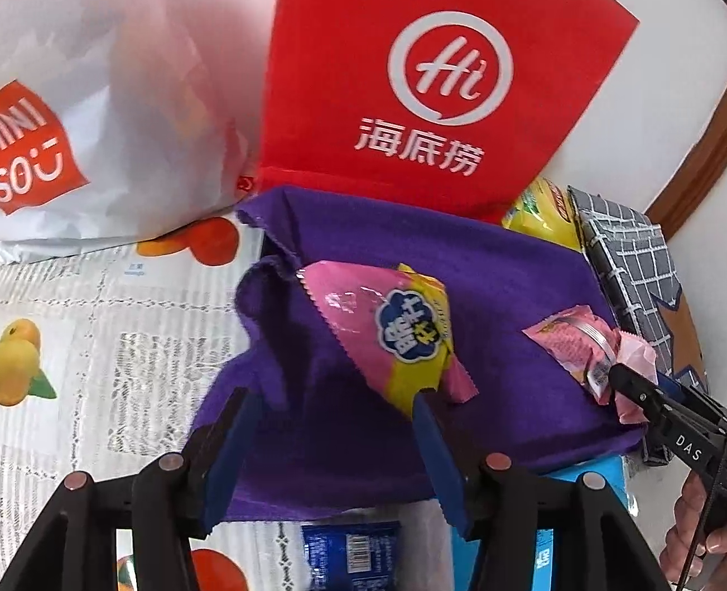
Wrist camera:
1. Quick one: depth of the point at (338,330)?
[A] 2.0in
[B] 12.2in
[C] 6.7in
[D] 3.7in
[C] 6.7in
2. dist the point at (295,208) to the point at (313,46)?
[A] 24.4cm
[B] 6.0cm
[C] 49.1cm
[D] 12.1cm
[D] 12.1cm
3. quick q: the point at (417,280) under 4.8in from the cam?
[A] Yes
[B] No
[B] No
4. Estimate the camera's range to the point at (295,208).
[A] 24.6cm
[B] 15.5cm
[A] 24.6cm
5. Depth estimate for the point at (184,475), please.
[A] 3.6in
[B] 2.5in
[B] 2.5in
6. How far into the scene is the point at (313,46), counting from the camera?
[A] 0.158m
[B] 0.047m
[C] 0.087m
[A] 0.158m
